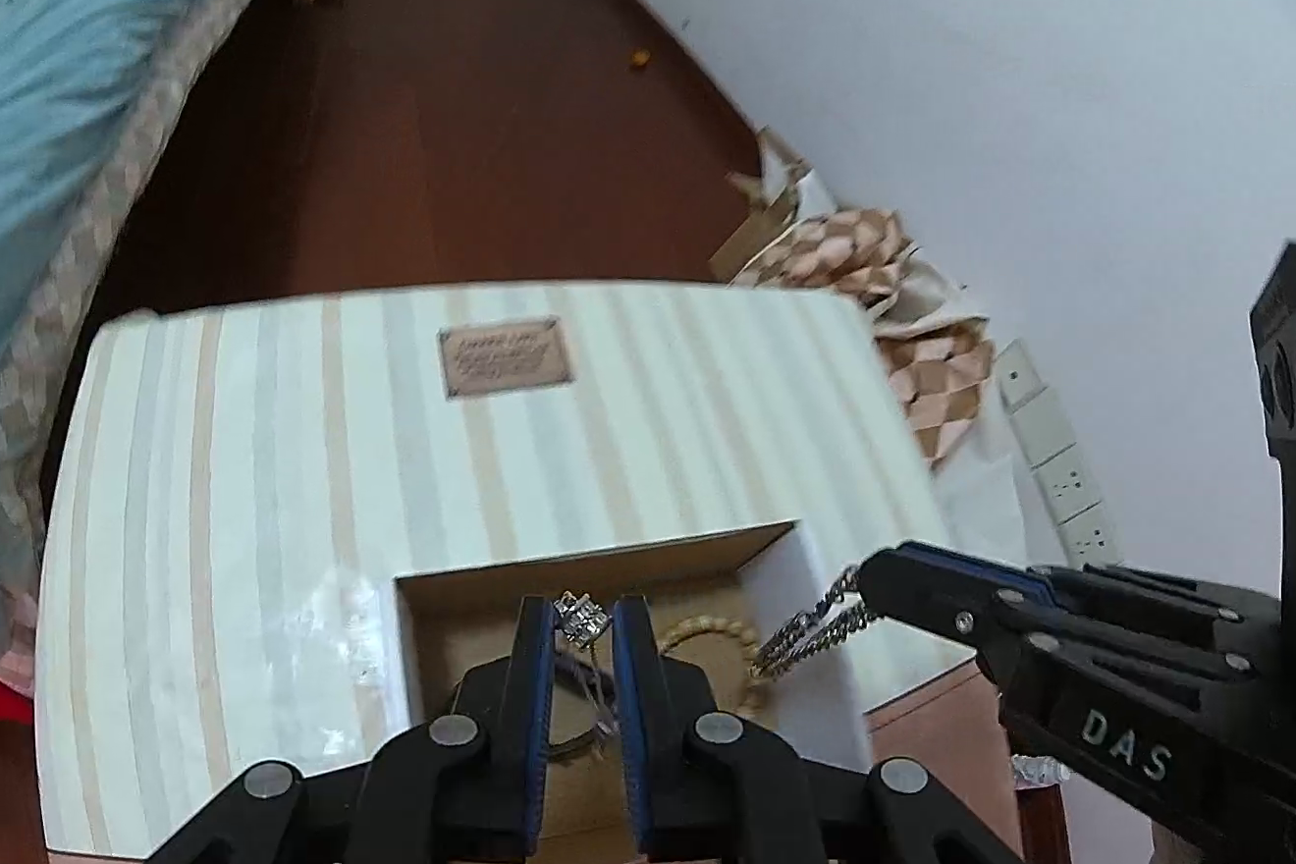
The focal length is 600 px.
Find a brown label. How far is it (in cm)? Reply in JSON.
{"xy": [516, 353], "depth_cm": 35.4}
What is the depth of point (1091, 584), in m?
0.128
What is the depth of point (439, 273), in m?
0.965
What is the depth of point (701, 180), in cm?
120.8
